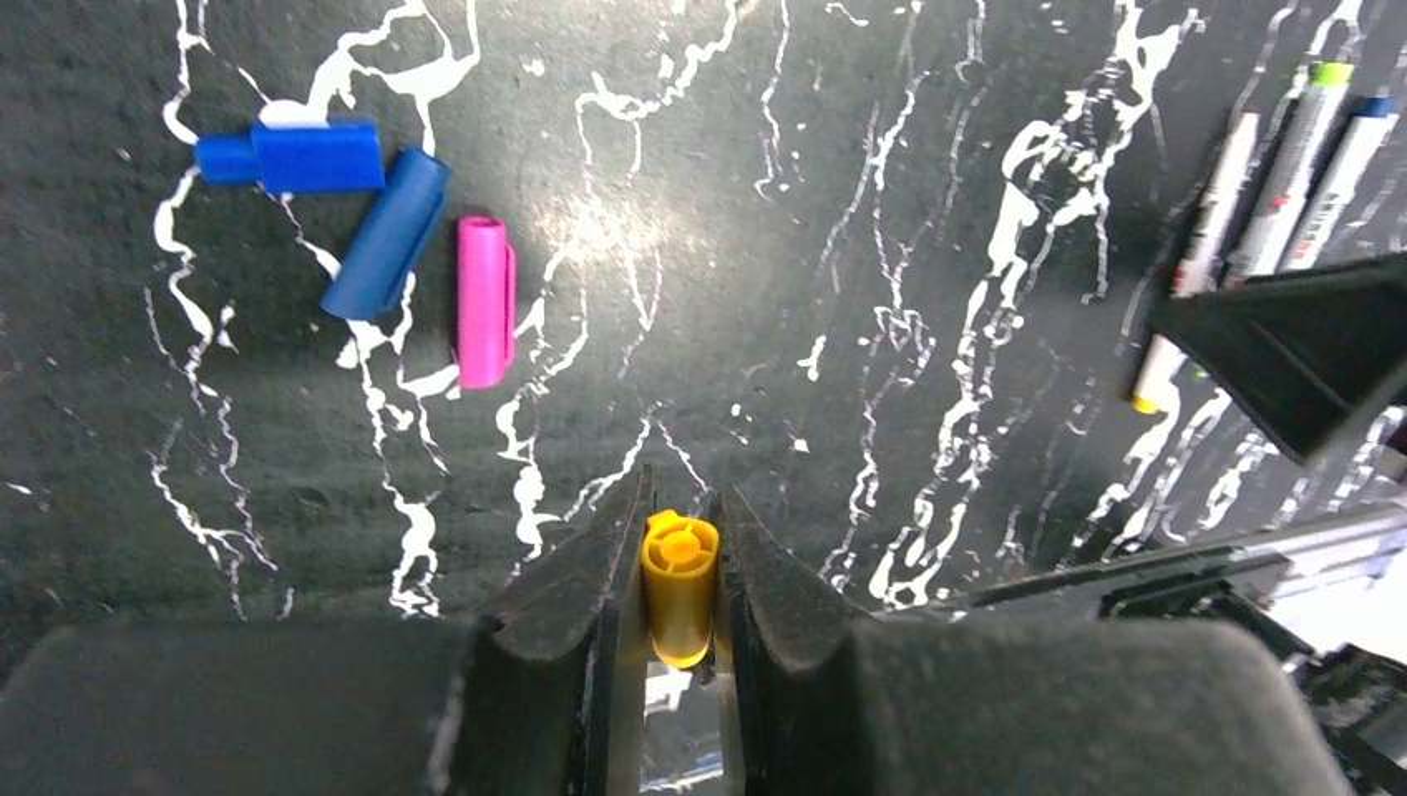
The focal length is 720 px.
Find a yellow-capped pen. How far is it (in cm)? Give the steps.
Pixel: (681, 538)
Edge pixels: (671, 663), (683, 518)
Span in pixels = sqrt((683 - 671)^2 + (663 - 518)^2) = 145 px
Real span ≈ 2.4 cm
Distance = focal length * real span / span in pixels = 720 * 2.4 / 145 = 11.9 cm
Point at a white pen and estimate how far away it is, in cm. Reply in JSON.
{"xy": [1281, 199], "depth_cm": 29.9}
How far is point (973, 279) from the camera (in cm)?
25.3
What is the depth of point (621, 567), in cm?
9.7
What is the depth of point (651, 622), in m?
0.115
